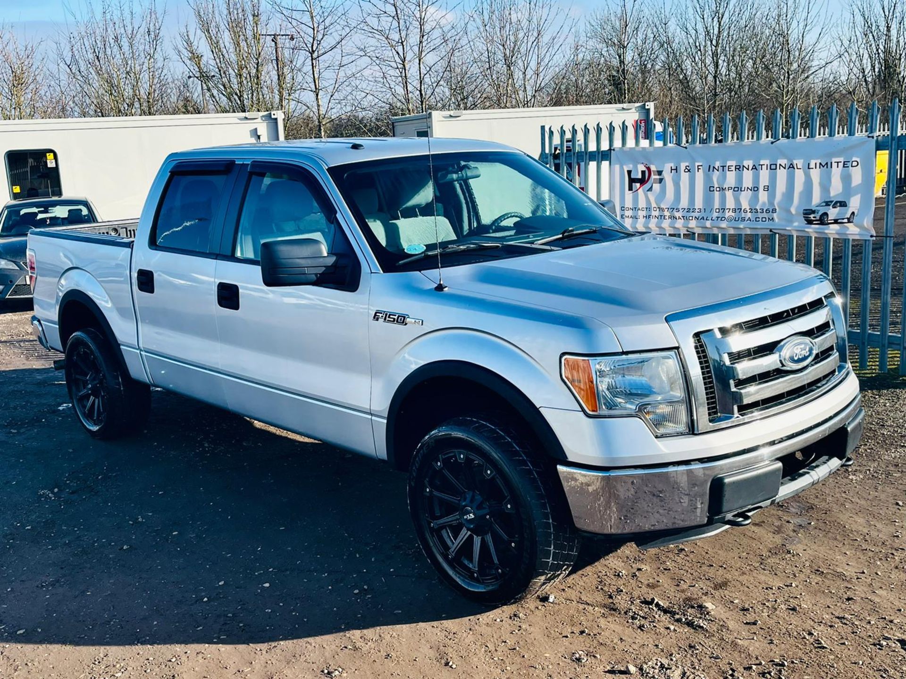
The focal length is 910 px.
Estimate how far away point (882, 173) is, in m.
7.48
